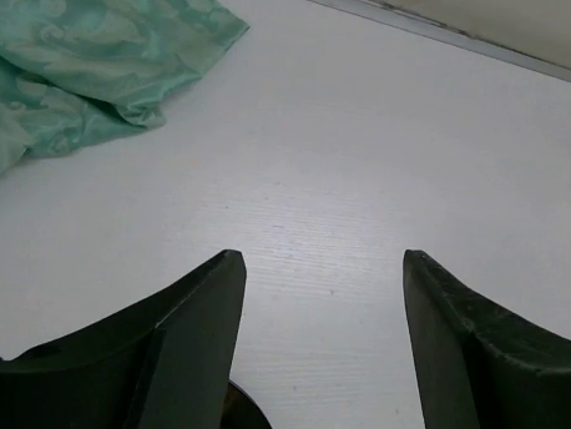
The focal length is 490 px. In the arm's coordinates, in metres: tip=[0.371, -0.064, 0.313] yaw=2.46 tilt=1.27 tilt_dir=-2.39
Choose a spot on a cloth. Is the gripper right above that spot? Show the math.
Cloth: at (69, 29)
Spot straight below the gripper: (188, 338)
Error right in the image ≈ -0.128 m
Error up in the image ≈ 0.248 m
Image right, in the arm's axes = (cos(yaw), sin(yaw)) = (cos(2.46), sin(2.46)) = (-0.777, 0.630)
Image up, in the arm's axes = (-sin(yaw), cos(yaw)) = (-0.630, -0.777)
Move = error right × image right + error up × image up = -0.128 × (-0.777, 0.630) + 0.248 × (-0.630, -0.777) = (-0.057, -0.273) m
Target = tip + move = (0.371, -0.064) + (-0.057, -0.273) = (0.314, -0.337) m
Distance to move = √((-0.057)² + (-0.273)²) = 0.279 m
Lined up (within 0.02 m)? 0.279 ≥ 0.02, so no
